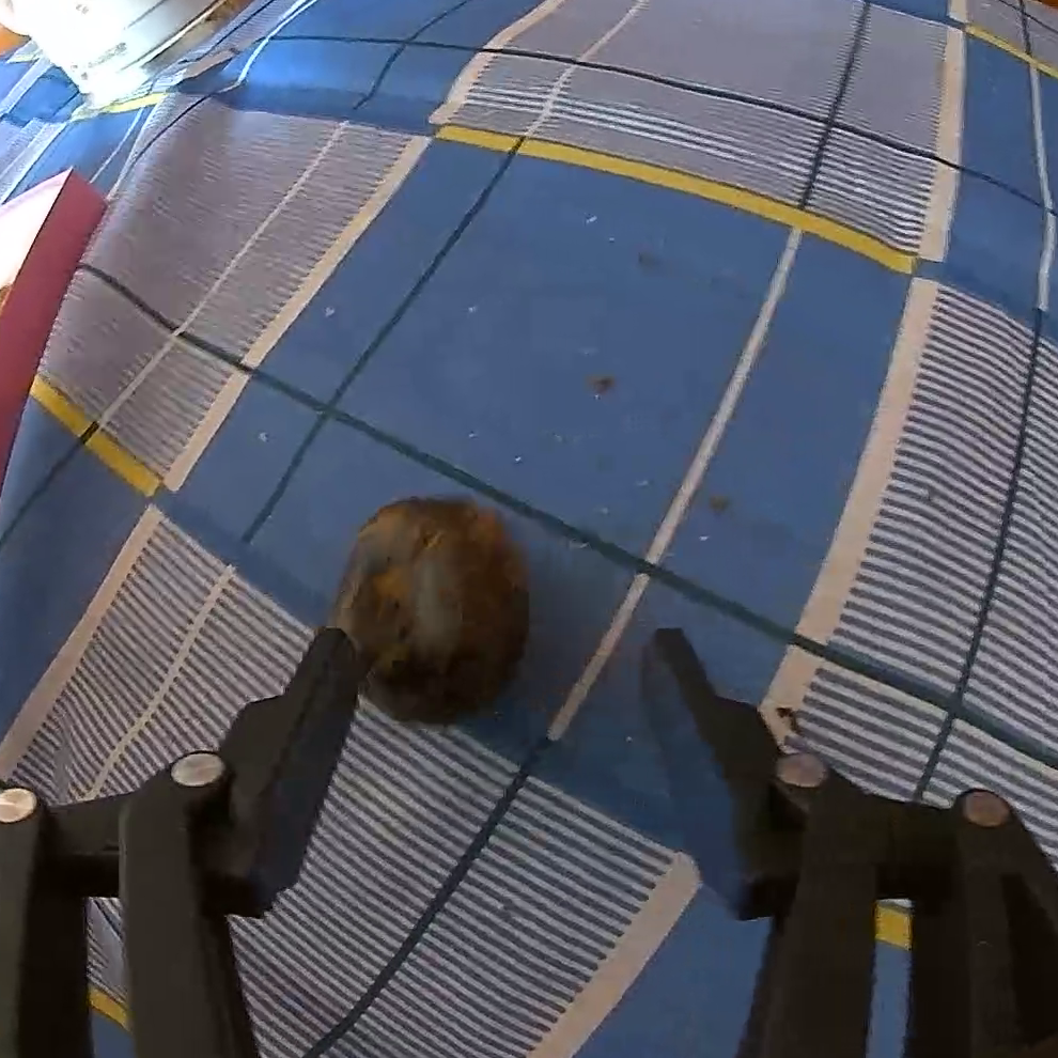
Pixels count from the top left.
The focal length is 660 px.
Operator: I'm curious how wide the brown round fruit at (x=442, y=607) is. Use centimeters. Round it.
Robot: 4 centimeters
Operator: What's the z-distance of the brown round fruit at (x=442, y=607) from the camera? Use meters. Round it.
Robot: 0.12 meters
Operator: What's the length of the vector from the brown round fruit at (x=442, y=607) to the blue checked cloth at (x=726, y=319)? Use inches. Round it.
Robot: 4 inches
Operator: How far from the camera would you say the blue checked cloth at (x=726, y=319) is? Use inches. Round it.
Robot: 6 inches
